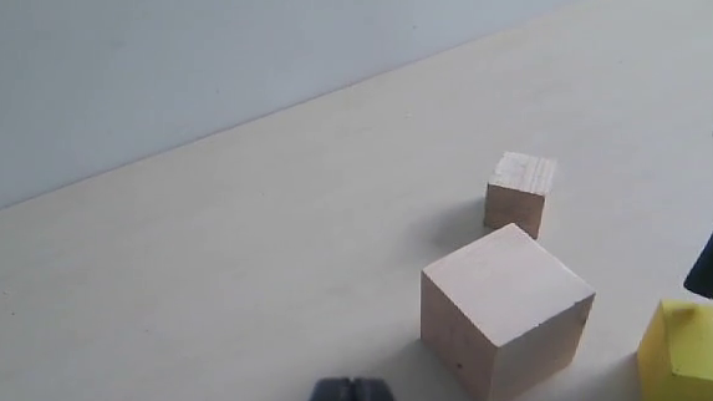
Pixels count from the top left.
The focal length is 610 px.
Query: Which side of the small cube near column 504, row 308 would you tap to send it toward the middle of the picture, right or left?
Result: right
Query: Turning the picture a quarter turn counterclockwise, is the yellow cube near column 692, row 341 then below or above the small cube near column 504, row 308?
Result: above
